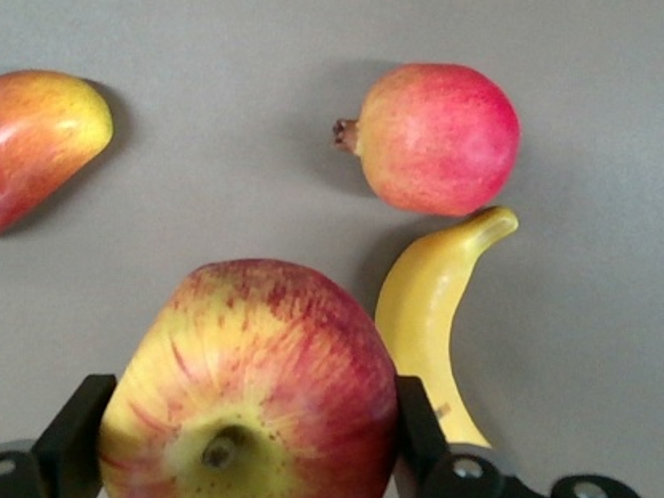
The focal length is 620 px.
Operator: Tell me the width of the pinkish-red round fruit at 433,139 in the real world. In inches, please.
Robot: Just about 3 in.
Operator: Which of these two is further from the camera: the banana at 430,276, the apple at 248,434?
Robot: The banana is deeper.
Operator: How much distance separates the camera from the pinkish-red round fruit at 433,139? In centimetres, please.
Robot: The depth is 27 cm.
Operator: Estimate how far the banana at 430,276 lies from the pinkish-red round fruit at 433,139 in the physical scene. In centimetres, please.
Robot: Close to 8 cm.
